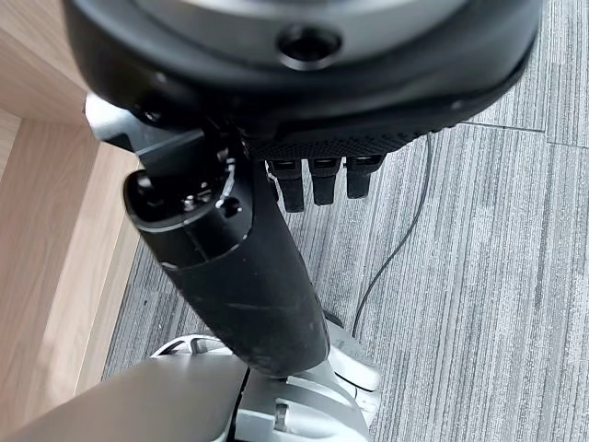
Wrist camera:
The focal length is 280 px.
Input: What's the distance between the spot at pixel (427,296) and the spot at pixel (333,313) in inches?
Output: Approximately 6.2 in
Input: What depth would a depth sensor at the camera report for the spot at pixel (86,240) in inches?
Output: Approximately 19.3 in
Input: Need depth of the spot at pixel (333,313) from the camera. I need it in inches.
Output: Approximately 18.7 in
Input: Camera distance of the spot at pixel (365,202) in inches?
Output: Approximately 19.4 in
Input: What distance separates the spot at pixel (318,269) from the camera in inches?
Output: Approximately 19.2 in
